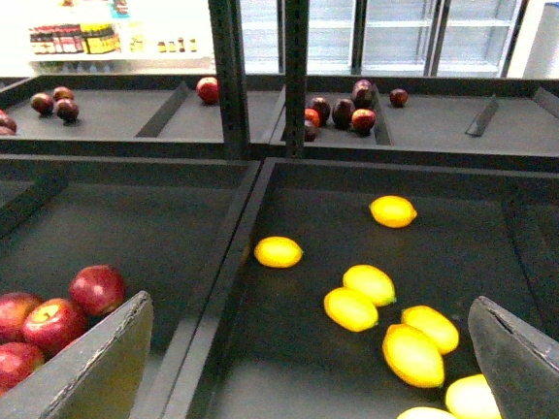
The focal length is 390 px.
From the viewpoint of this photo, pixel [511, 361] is eighty-three millimetres away.
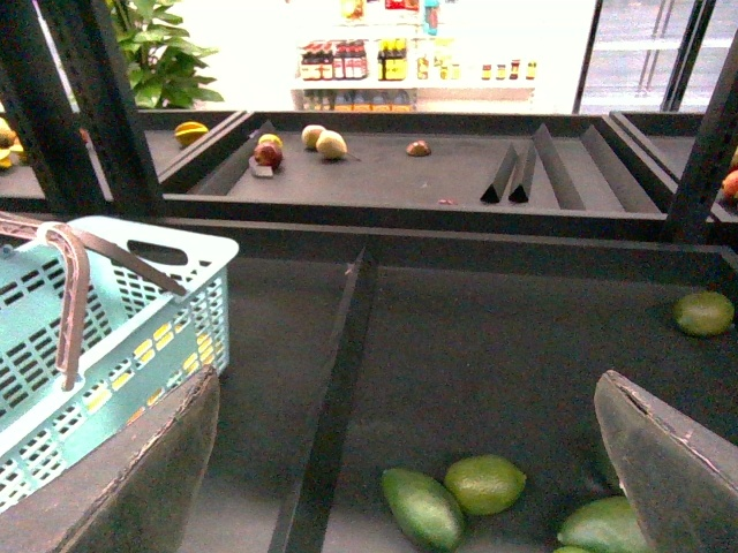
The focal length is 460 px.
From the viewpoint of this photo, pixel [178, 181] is one thousand one hundred thirty-six millimetres away.
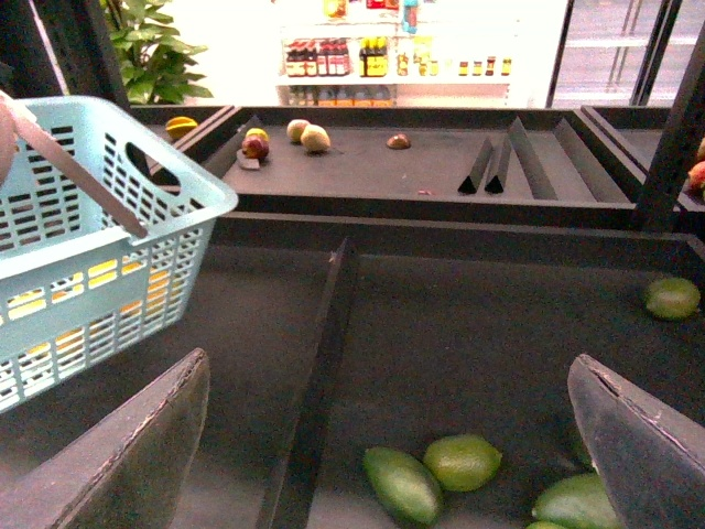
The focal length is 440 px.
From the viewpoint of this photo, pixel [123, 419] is seventy-four millimetres away.
